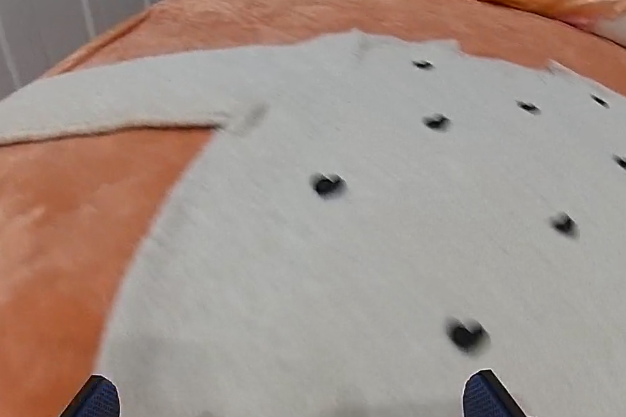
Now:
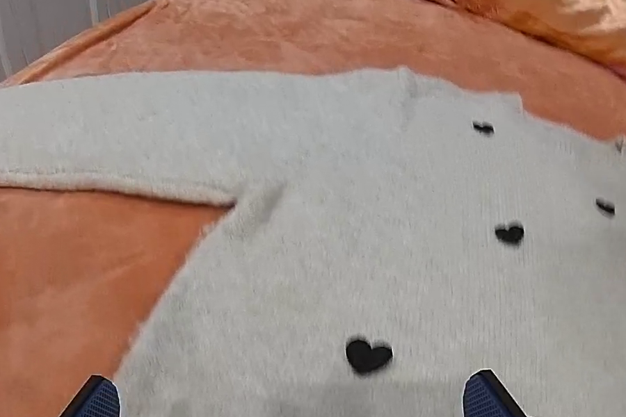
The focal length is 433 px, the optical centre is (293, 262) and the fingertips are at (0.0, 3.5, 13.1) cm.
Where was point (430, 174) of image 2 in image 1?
[376, 94]
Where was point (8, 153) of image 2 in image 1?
[58, 116]
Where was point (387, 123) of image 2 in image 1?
[341, 67]
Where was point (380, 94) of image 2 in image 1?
[336, 50]
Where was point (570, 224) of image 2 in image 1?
[492, 117]
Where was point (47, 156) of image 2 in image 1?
[90, 113]
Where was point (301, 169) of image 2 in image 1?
[278, 97]
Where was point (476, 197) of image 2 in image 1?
[411, 105]
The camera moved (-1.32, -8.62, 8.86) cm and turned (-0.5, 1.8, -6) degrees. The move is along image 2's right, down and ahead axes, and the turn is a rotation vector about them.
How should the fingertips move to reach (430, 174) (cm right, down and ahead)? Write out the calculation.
In image 1: (376, 94)
Lens distortion: too large to triangulate
Depth ≈ 26.7 cm
Right of the camera ≈ 8.9 cm
Down from the camera ≈ -5.7 cm
From the fingertips = (right, down, depth) − fingertips = (8.9, -5.7, 26.7) − (0.0, 3.5, 13.1) = (8.9, -9.2, 13.6) cm
Between the fingers? no
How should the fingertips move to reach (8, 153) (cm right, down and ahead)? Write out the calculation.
In image 1: (58, 116)
Lens distortion: too large to triangulate
Depth ≈ 25.2 cm
Right of the camera ≈ -20.3 cm
Down from the camera ≈ -7.8 cm
From the fingertips = (right, down, depth) − fingertips = (-20.3, -7.8, 25.2) − (0.0, 3.5, 13.1) = (-20.3, -11.3, 12.1) cm
Between the fingers? no
